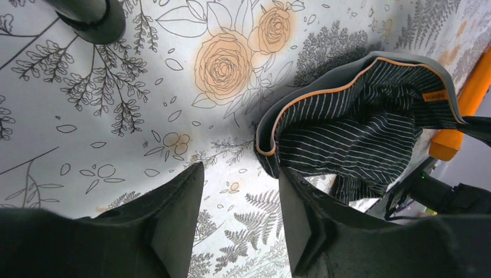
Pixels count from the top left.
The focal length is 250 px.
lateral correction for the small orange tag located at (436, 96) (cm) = right by 19.7
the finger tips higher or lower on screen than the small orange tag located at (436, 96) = lower
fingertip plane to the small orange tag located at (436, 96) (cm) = 11.7
